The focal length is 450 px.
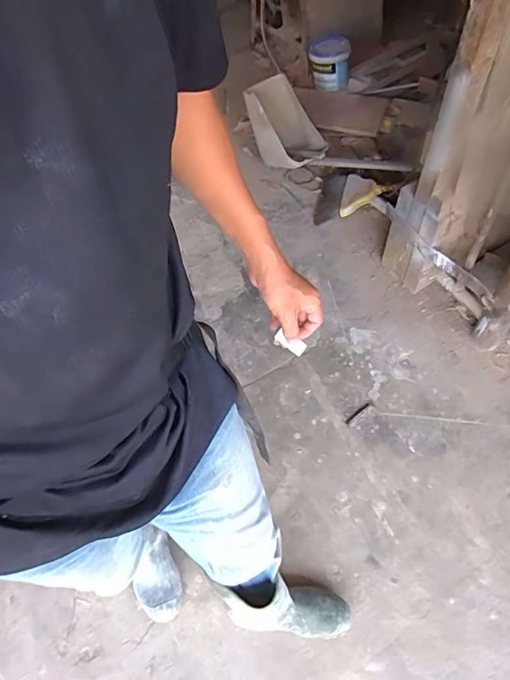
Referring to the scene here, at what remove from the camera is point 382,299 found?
1.561 metres

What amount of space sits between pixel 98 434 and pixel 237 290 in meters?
1.309

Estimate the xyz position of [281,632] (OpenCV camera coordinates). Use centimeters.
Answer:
(6.2, 66.2, 101.9)

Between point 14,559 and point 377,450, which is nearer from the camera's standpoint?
point 14,559

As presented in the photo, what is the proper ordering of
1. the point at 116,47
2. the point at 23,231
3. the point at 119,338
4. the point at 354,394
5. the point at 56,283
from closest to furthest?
the point at 116,47 < the point at 23,231 < the point at 56,283 < the point at 119,338 < the point at 354,394

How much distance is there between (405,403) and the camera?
1341 millimetres

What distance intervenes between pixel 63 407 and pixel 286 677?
96.5 cm

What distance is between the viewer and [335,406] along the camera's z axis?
1.343 m

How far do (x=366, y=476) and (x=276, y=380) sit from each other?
15.95 inches

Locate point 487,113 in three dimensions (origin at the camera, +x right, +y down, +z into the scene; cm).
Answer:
(58.6, -56.9, 109.6)

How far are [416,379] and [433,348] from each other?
0.137 meters

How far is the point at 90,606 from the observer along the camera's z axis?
111.7 centimetres

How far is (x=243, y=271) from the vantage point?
1.672 meters

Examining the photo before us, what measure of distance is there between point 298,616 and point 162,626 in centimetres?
33.0

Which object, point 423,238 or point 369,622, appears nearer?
point 369,622

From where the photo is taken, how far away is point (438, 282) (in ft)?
5.007

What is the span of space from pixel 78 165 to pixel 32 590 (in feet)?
4.121

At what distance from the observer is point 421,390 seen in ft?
4.451

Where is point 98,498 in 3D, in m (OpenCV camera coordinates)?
(-0.139, 0.142, 0.417)

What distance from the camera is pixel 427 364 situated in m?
1.403

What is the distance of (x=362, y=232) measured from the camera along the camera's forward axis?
72.95 inches

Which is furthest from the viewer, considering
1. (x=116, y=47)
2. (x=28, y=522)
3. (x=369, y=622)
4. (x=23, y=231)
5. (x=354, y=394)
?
(x=354, y=394)

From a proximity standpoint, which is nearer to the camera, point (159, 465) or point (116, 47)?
point (116, 47)
